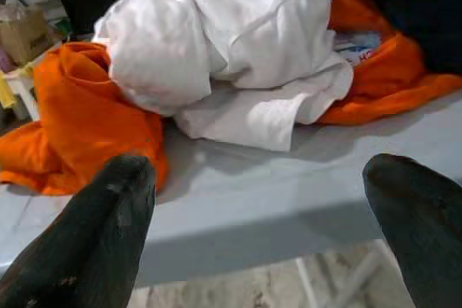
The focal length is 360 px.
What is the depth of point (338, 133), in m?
0.225
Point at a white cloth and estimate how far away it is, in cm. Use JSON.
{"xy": [237, 16], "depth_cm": 21.9}
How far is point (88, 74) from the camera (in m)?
0.206
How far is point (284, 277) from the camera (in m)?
0.980
